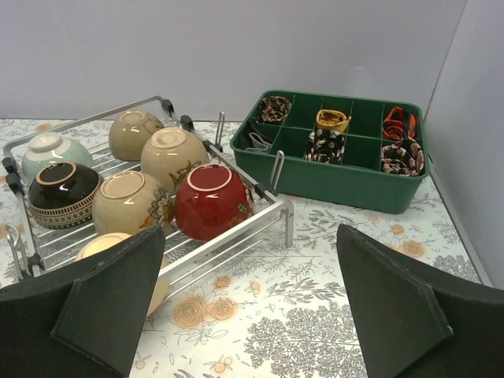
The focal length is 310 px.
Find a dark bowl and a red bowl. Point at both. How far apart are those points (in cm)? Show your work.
Dark bowl: pixel (64, 188), depth ≈ 42.4 cm
Red bowl: pixel (214, 201), depth ≈ 38.9 cm
Offset in the image plane ≈ 21.3 cm
Depth offset = 42.4 - 38.9 = 3.5 cm
Total distance = sqrt(offset in the image plane^2 + depth offset^2) = sqrt(21.3^2 + 3.5^2) = 21.6 cm
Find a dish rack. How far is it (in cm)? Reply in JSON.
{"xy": [193, 259], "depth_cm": 33.6}
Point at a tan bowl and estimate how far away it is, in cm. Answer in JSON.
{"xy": [174, 151], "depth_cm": 47.3}
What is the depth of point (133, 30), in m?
0.655
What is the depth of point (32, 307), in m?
0.061
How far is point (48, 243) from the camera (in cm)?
47.6
